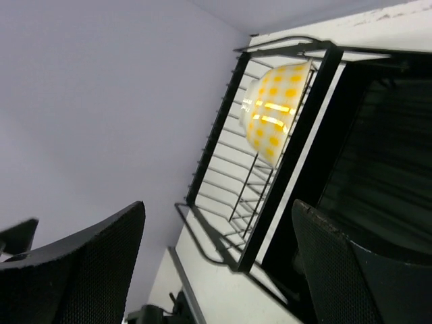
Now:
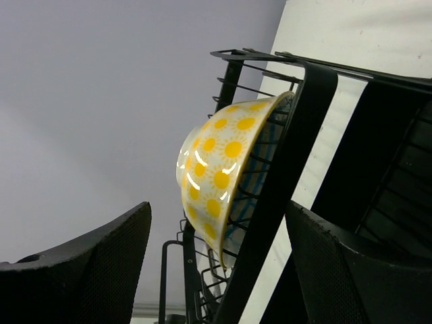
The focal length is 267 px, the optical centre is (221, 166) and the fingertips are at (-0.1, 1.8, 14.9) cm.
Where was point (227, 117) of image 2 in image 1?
[280, 75]
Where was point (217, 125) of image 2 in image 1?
[276, 79]
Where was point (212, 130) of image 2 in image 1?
[273, 83]
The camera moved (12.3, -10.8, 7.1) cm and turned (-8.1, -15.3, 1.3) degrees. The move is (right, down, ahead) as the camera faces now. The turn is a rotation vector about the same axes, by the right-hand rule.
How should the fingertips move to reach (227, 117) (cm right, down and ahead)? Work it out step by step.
Same point in image 1: (280, 75)
Lens distortion: small
Corrected for the turn = (280, 75) rotated by (8.1, 15.3, -1.3) degrees = (366, 15)
Shift in x = 366 - 227 = 139 px
Pixels from centre = 366 - 221 = 145 px
Depth = (focal length · move right - pixels from centre · move ahead) / shift = (267 · 12.3 - 145 · 7.1) / 139 = (3284.1 - 1029.5) / 139 = 2254.6 / 139 = 16.2 cm
Right of the camera = (x - centre x) · depth / focal length = (227 - 221) · 16.2 / 267 = 0.4 cm
Down from the camera = (y - centre y) · depth / focal length = (117 - 166) · 16.2 / 267 = -3.0 cm
Offset = (right, down, depth) - fingertips = (0.4, -3.0, 16.2) - (-0.1, 1.8, 14.9) = (0.5, -4.8, 1.3) cm
Between the fingers? no
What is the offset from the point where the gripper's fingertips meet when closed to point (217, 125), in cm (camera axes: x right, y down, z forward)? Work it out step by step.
Same point in image 1: (276, 79)
Lens distortion: small
Corrected for the turn = (276, 79) rotated by (8.1, 15.3, -1.3) degrees = (360, 21)
Shift in x = 360 - 217 = 143 px
Pixels from centre = 360 - 221 = 139 px
Depth = (focal length · move right - pixels from centre · move ahead) / shift = (267 · 12.3 - 139 · 7.1) / 143 = (3284.1 - 986.9) / 143 = 2297.2 / 143 = 16.1 cm
Right of the camera = (x - centre x) · depth / focal length = (217 - 221) · 16.1 / 267 = -0.2 cm
Down from the camera = (y - centre y) · depth / focal length = (125 - 166) · 16.1 / 267 = -2.5 cm
Offset = (right, down, depth) - fingertips = (-0.2, -2.5, 16.1) - (-0.1, 1.8, 14.9) = (-0.1, -4.3, 1.2) cm
Between the fingers? no
